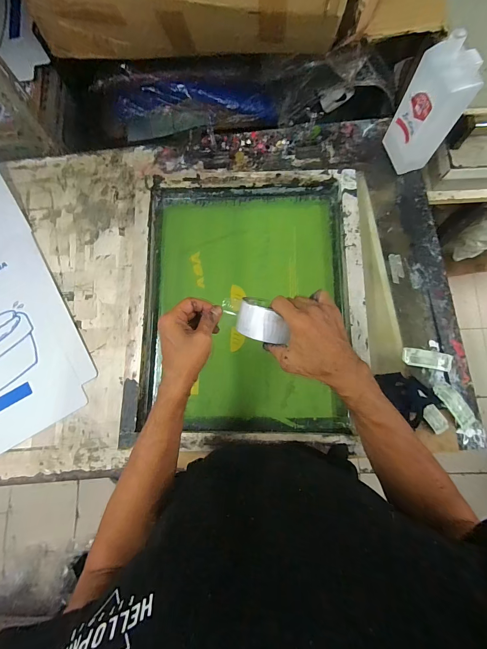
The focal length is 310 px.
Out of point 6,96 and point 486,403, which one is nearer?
point 6,96

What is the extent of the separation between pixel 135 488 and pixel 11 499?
4.420 feet

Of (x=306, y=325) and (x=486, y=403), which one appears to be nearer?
(x=306, y=325)

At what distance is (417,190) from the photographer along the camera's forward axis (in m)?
0.643

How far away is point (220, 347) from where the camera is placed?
610mm

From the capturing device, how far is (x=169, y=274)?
2.078ft

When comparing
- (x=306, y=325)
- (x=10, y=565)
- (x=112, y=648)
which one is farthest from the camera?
(x=10, y=565)

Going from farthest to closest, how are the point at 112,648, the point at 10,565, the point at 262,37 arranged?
the point at 10,565 → the point at 262,37 → the point at 112,648

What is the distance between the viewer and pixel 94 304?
64.4 centimetres

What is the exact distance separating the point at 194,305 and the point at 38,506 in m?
1.397

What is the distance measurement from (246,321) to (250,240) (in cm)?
27.8

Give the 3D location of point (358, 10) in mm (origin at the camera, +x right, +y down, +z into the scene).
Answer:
(178, -486, 472)

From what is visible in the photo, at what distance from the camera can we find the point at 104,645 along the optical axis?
0.592 ft

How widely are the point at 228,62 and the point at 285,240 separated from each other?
540 millimetres

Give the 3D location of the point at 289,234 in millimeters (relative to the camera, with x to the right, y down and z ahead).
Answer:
(98, -189, 643)

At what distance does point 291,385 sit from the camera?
0.584 meters

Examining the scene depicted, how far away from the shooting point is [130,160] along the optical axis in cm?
69.8

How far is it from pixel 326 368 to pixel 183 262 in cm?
39.9

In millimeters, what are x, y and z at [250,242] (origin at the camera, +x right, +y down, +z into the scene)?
(15, -174, 648)

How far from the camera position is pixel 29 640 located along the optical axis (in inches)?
10.30

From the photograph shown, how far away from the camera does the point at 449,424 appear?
0.542 m

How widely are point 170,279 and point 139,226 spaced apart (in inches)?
4.94

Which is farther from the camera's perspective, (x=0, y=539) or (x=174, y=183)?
(x=0, y=539)
